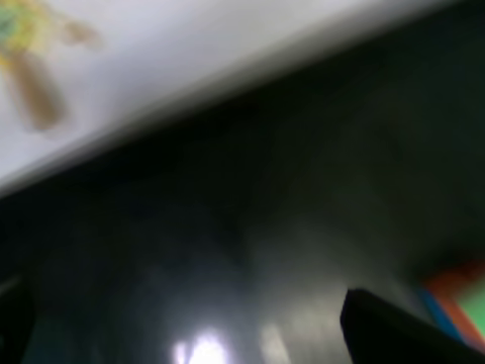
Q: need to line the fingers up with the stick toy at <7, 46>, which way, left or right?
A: It's left for the stick toy at <7, 46>.
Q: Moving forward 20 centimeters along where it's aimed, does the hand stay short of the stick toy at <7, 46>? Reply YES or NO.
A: NO
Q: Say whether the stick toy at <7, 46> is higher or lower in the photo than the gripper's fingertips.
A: The stick toy at <7, 46> is higher in the photo.
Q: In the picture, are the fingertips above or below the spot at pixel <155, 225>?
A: The fingertips appear below the spot at pixel <155, 225> in the picture.
